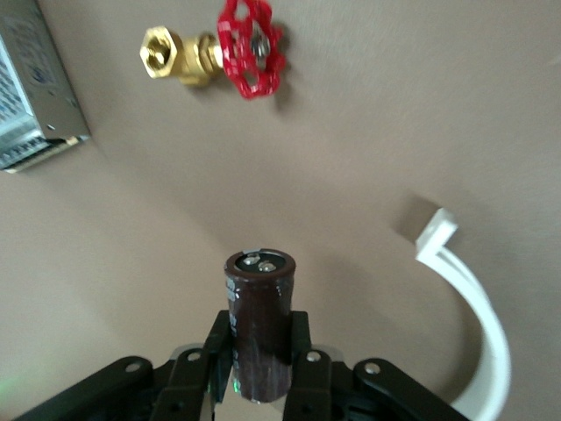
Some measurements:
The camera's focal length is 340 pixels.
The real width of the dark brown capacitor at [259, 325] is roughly 2.4 cm.
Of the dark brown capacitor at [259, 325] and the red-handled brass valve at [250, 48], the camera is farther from the red-handled brass valve.
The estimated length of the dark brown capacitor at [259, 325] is 6.4 cm.
